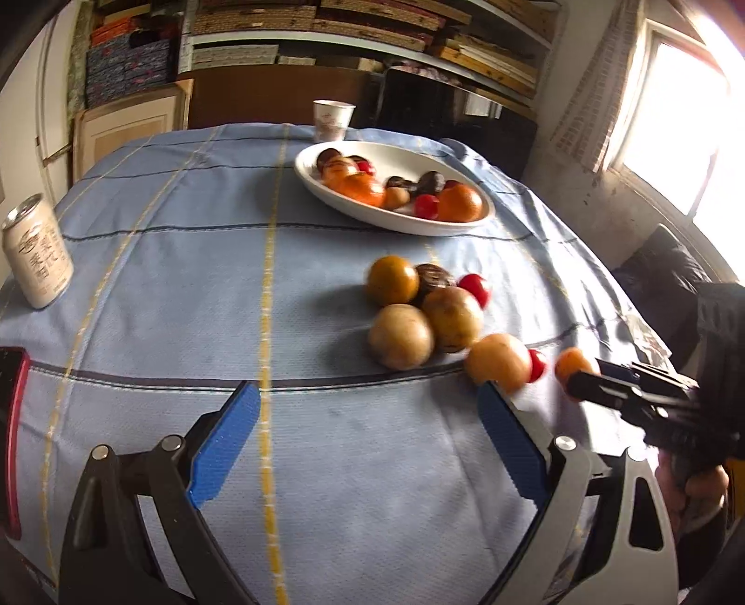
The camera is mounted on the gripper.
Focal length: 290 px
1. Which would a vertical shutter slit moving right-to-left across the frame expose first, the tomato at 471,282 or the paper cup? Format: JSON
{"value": "the tomato"}
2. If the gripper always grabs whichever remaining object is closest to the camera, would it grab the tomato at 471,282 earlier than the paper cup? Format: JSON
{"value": "yes"}
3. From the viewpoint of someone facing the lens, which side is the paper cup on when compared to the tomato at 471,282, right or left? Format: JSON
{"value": "right"}
